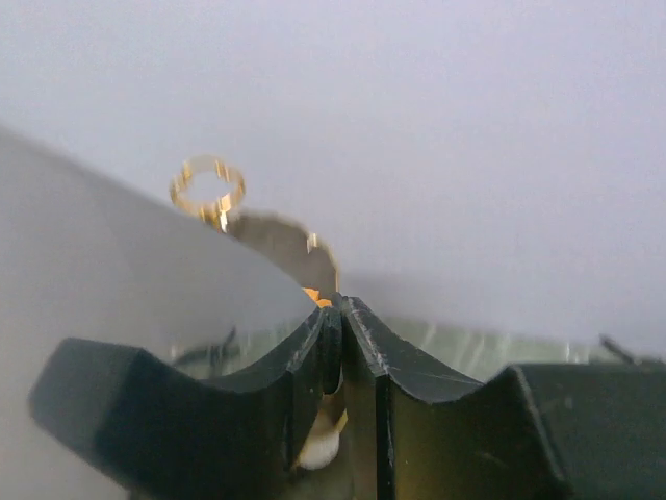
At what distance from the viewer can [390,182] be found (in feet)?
1.642

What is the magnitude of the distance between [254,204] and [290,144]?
0.102 m

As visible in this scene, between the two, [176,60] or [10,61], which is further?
[10,61]

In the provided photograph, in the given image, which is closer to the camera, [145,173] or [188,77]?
[188,77]

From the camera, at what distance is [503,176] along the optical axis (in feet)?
1.537

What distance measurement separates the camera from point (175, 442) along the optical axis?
0.172 feet

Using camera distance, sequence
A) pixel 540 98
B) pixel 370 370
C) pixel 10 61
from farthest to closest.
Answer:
pixel 10 61 > pixel 540 98 > pixel 370 370

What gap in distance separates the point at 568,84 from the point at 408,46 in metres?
0.141

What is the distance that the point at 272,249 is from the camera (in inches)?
14.55

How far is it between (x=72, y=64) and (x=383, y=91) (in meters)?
0.350

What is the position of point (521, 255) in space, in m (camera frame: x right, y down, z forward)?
(0.212, 0.006, 0.525)

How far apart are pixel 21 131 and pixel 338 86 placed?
435mm

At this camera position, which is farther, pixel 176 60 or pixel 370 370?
pixel 176 60

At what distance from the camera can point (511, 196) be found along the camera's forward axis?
482mm

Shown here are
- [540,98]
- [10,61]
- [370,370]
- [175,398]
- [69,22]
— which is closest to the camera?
[175,398]

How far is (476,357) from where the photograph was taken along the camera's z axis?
1.899 ft

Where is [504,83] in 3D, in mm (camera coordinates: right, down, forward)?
(151, -148, 411)

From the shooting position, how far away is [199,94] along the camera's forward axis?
0.478 meters

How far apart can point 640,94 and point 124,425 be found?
0.470 m

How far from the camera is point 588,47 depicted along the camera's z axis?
379mm

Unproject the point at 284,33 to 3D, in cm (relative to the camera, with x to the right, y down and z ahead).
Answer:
(-4.6, -20.3, 42.0)

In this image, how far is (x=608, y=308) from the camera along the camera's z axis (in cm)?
54.7

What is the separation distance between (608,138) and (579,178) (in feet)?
0.148
